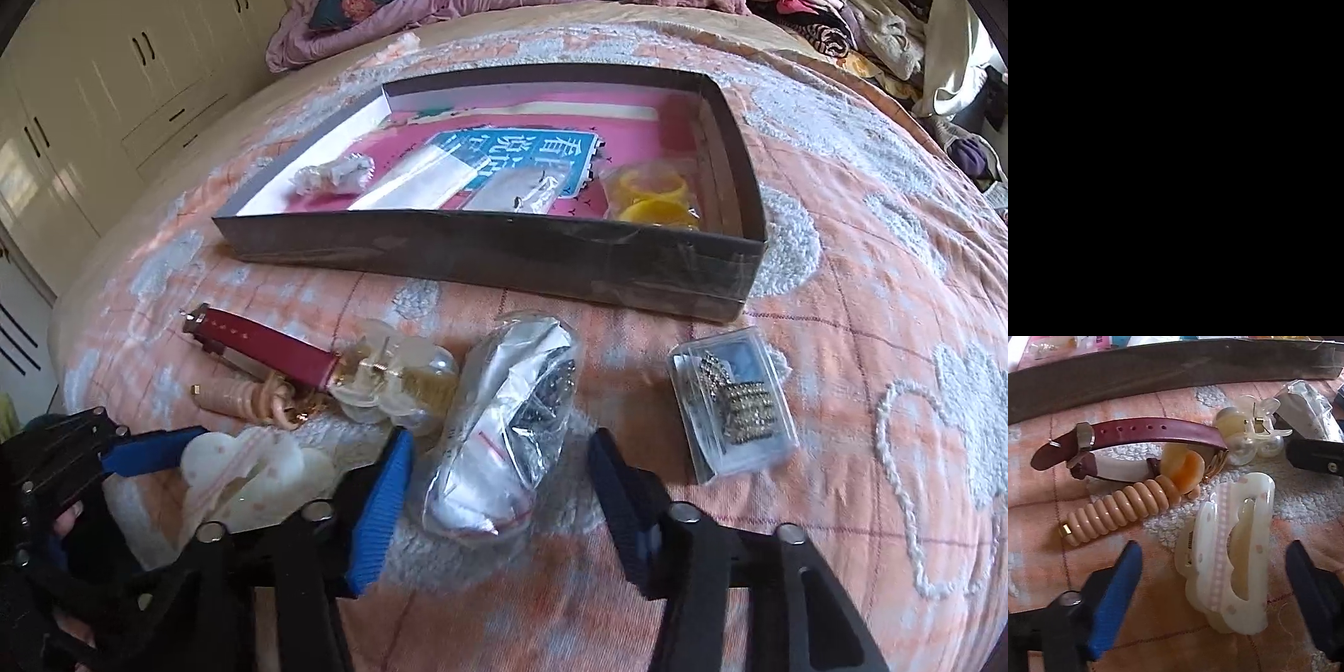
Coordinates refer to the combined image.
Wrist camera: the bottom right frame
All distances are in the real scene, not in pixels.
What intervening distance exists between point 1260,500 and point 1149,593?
6.8 cm

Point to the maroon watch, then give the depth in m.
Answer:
(1129, 440), 0.116 m

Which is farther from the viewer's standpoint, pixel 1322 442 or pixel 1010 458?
pixel 1010 458

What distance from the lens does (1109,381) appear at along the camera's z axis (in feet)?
0.53

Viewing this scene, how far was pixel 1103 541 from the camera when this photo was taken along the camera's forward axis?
0.14m

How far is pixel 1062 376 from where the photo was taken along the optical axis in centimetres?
14.7

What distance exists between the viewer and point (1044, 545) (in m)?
0.13

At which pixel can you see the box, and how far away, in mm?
[1160,367], 161 mm

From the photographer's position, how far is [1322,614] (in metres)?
0.07

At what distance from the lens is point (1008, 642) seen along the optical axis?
63mm

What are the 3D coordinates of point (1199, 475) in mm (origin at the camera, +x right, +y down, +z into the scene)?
(12, -14, 133)

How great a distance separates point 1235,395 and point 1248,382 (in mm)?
22

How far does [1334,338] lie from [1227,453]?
0.572ft

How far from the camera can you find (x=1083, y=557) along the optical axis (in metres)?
0.13

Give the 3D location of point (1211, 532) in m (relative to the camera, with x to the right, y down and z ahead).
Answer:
(0.014, 0.012, 0.112)

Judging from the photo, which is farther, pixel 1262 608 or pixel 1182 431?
pixel 1182 431

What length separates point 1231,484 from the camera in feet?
0.41

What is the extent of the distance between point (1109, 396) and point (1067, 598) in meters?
0.14

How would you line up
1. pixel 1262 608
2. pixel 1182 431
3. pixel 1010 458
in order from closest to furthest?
pixel 1262 608
pixel 1182 431
pixel 1010 458
